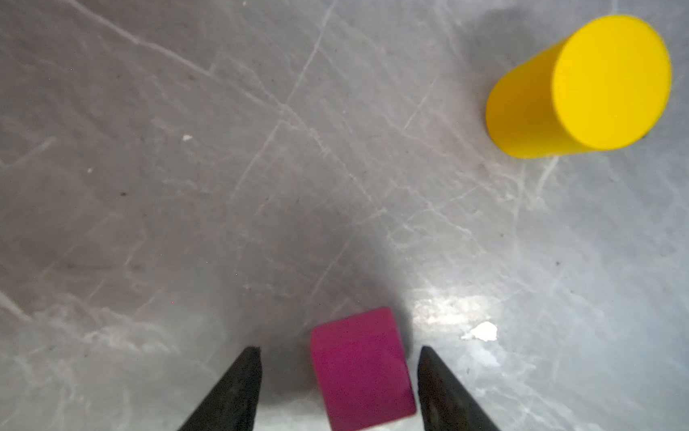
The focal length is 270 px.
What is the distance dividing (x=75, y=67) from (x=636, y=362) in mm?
230

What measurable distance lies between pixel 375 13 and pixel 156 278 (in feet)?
0.385

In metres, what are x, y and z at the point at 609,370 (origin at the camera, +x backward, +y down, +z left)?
(-0.110, 0.056, -0.103)

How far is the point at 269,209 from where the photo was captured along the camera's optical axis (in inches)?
3.86

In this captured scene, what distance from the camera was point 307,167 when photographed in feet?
0.317

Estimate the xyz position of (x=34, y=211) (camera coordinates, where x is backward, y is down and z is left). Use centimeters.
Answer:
(-9.5, -0.1, 11.1)

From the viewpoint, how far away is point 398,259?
0.102 meters

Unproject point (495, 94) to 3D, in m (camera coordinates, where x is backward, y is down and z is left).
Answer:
(-0.092, -0.038, -0.051)

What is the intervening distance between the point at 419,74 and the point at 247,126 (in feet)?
0.205

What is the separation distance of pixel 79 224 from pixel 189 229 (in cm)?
3.9

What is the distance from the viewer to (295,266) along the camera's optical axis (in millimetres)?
101

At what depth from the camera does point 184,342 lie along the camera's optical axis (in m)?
0.103

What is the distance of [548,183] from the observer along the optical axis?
10.1 cm

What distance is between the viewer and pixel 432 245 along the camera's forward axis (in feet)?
0.334

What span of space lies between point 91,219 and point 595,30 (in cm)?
16.0

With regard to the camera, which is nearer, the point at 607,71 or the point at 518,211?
the point at 607,71

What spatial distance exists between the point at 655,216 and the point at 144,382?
0.200m

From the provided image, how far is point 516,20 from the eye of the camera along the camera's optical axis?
9.3 centimetres

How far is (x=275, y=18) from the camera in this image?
0.297 feet

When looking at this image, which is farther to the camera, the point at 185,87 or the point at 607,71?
the point at 185,87

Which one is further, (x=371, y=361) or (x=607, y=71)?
(x=371, y=361)
